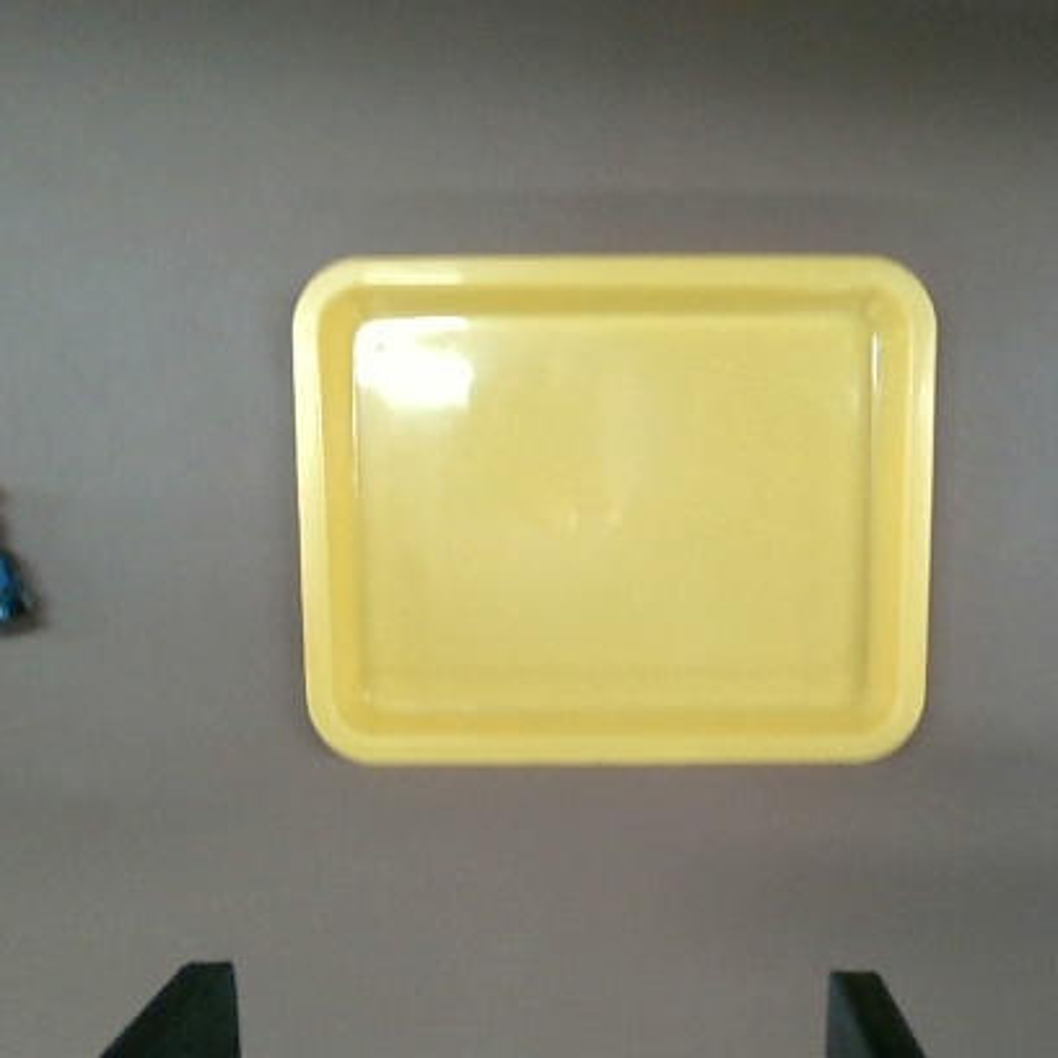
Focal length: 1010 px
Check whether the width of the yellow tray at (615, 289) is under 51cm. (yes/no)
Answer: Yes
